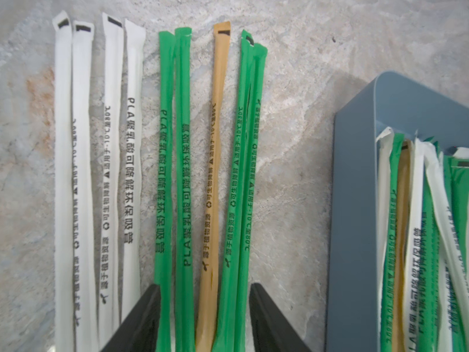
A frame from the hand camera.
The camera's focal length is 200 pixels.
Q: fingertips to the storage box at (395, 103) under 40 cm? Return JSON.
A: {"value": true}
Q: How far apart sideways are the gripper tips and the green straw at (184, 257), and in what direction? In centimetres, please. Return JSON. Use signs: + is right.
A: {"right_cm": -1.4}
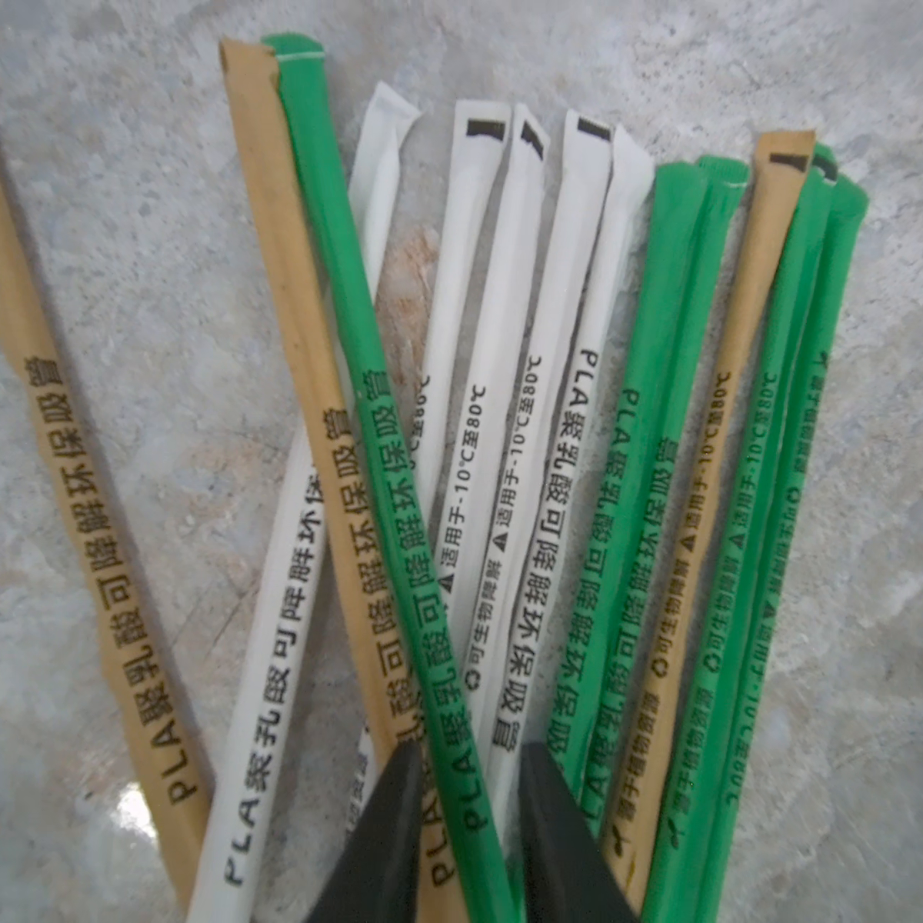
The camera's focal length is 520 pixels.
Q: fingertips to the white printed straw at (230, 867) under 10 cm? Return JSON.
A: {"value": true}
